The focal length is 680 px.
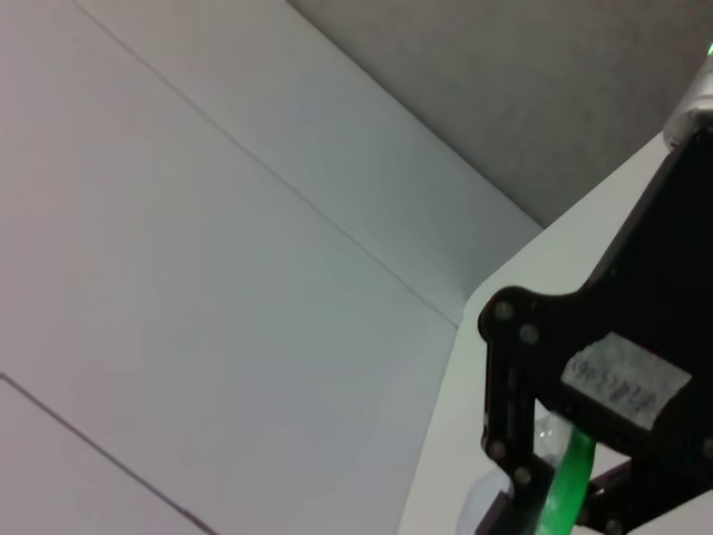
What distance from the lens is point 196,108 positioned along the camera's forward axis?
751 mm

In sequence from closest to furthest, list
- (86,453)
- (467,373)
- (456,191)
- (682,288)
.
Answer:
(682,288) < (86,453) < (467,373) < (456,191)

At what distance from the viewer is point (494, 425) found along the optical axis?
190 mm

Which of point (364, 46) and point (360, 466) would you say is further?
point (364, 46)

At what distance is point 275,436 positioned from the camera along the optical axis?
1.870 ft

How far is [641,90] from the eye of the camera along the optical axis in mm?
917

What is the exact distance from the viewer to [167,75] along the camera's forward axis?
2.480 ft

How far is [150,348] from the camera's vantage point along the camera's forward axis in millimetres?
551

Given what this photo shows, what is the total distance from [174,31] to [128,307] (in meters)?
0.40

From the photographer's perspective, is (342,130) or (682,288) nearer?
(682,288)

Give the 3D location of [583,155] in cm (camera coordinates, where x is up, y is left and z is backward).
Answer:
(16.7, -33.9, -99.1)

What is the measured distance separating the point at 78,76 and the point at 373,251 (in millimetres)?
359

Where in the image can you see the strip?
(574, 480)

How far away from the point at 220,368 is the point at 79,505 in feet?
0.52

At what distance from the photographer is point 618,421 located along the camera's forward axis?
189 millimetres

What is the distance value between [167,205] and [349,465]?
294 mm

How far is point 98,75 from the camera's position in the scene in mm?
692

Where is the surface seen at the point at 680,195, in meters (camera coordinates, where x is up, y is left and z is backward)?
(0.021, -0.093, -0.193)
